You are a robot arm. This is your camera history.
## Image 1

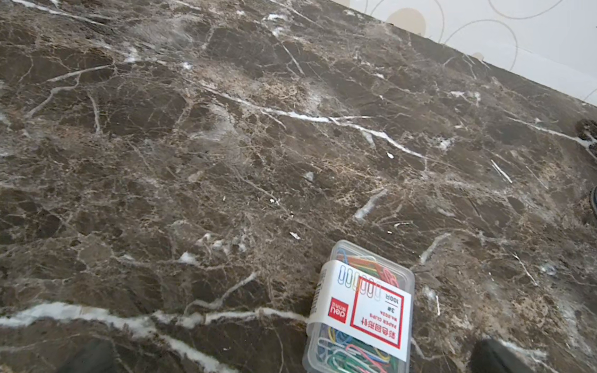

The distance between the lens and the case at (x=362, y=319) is 8 inches.
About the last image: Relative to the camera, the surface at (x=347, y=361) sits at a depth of 7 inches.
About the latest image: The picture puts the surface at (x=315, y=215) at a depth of 10 inches.
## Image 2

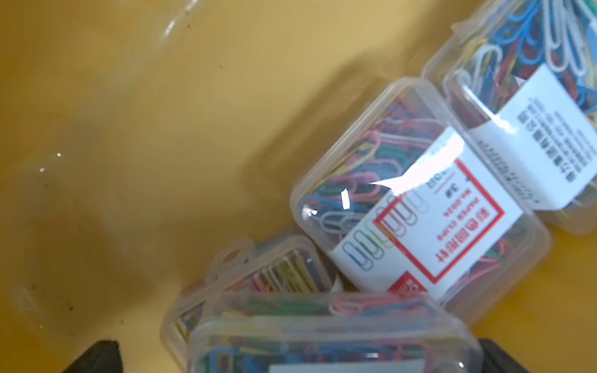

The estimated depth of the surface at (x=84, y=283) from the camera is 5 inches.
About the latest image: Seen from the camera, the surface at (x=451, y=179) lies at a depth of 4 inches.
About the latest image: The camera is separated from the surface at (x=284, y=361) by 3 inches.
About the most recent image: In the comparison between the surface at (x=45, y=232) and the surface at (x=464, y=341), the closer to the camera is the surface at (x=464, y=341).
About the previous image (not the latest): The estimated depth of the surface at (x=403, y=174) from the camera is 12 inches.
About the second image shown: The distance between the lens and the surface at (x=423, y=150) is 4 inches.
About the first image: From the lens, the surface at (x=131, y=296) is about 8 inches away.
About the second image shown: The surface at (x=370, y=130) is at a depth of 4 inches.
